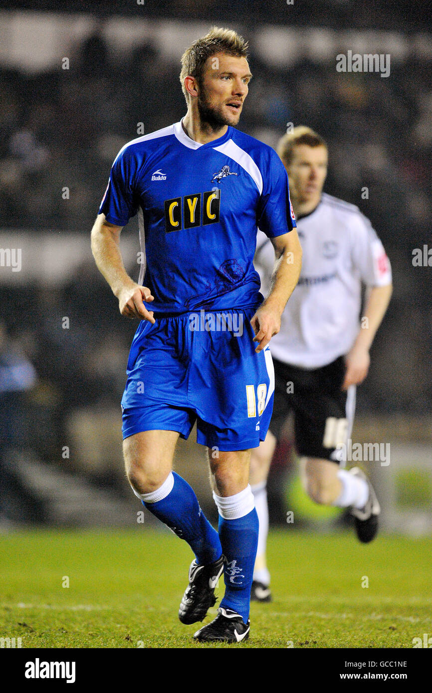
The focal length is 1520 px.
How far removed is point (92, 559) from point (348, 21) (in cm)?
559

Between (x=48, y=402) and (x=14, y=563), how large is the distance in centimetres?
397

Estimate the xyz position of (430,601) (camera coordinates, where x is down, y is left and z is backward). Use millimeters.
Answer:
(1304, -1097, -7801)

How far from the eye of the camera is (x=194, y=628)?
6.14m

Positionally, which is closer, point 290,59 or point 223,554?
point 223,554

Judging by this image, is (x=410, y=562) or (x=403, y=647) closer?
(x=403, y=647)

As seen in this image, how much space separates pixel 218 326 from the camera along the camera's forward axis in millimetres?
5469

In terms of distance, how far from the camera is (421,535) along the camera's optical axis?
534 inches

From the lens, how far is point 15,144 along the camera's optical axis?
14.5m

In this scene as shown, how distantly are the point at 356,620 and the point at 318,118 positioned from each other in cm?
882

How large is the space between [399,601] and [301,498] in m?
5.95

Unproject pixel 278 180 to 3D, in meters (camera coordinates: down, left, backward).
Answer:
(-0.62, -0.23, -5.68)

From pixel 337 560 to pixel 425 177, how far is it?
498cm

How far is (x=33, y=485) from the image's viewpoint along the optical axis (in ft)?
47.4

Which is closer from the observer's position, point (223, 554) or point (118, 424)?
point (223, 554)

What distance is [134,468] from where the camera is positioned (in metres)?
5.21

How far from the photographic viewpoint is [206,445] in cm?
547

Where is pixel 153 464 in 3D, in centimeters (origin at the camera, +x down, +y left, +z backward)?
(40, 21, -522)

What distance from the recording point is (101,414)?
14352 mm

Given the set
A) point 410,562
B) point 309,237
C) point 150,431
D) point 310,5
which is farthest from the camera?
point 310,5

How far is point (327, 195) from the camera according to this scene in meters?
9.11

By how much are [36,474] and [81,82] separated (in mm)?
3869

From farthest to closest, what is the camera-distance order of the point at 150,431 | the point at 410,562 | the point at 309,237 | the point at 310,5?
the point at 310,5 > the point at 410,562 > the point at 309,237 > the point at 150,431
